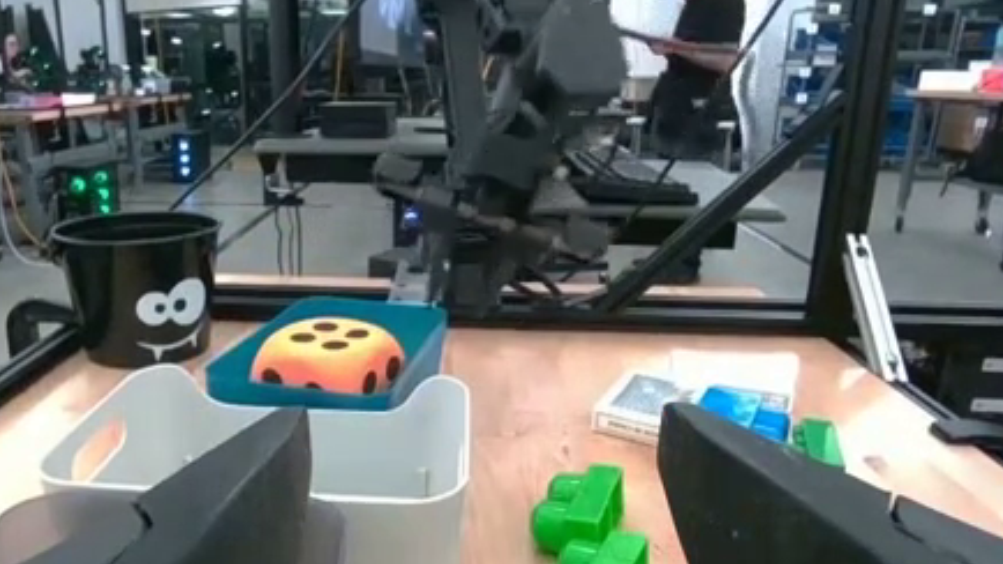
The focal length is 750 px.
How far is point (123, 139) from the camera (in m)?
4.367
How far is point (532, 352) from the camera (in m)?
0.703
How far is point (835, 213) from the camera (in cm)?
71.8
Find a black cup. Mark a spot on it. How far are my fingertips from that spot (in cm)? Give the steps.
Where the fingertips would meet: at (479, 431), depth: about 11.0 cm
Black cup: at (135, 257), depth: about 55.4 cm
Ahead = object depth - fingertip depth = 55.4 - 11.0 = 44.4 cm
Right of the fingertips: about -21.3 cm
Down from the fingertips: about -5.1 cm
Straight-line distance = sqrt(ahead^2 + right^2 + down^2) = sqrt(44.4^2 + (-21.3)^2 + (-5.1)^2) = 49.5 cm
